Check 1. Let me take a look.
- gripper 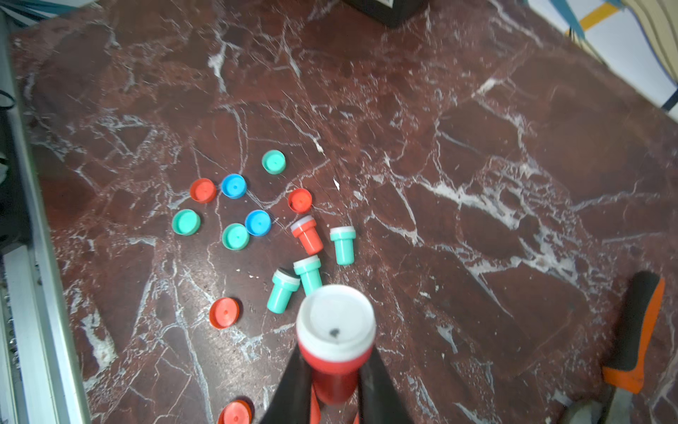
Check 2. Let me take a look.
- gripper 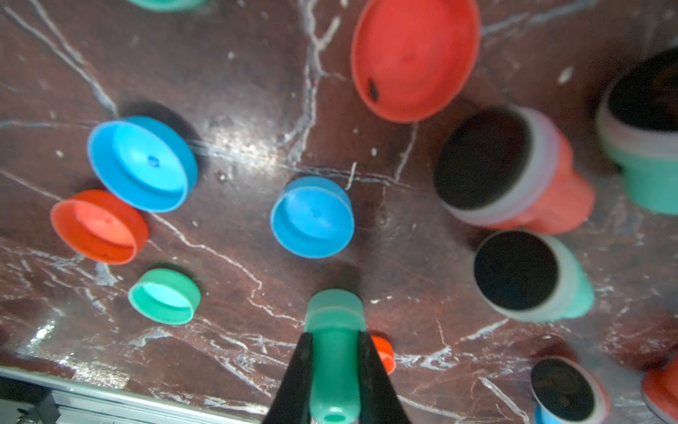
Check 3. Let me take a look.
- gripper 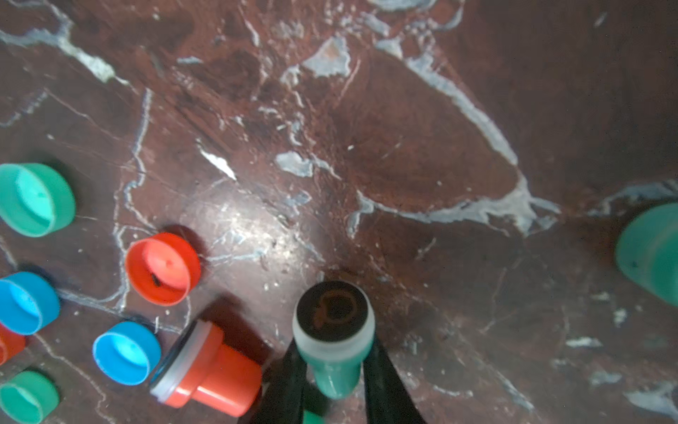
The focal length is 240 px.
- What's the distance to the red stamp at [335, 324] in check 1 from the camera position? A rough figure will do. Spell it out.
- eight centimetres
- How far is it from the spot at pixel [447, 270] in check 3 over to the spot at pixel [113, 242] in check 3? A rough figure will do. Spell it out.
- thirteen centimetres
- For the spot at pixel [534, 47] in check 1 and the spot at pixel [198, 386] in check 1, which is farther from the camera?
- the spot at pixel [534, 47] in check 1
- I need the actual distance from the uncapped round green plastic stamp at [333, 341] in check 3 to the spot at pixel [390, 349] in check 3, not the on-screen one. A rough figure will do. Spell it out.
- four centimetres
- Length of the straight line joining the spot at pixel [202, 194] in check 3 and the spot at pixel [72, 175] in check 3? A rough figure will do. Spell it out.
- five centimetres
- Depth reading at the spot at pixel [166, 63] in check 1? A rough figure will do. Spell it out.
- thirty-four centimetres
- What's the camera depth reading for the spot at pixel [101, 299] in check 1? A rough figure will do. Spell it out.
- twenty-four centimetres
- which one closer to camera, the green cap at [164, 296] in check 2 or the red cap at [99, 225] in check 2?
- the red cap
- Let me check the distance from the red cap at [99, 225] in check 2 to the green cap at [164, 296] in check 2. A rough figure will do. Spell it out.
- four centimetres
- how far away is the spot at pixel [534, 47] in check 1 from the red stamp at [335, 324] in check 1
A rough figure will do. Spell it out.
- forty-seven centimetres
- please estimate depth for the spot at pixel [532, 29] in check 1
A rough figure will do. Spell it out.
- thirty-six centimetres
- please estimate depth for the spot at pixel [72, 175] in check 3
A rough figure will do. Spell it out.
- nine centimetres
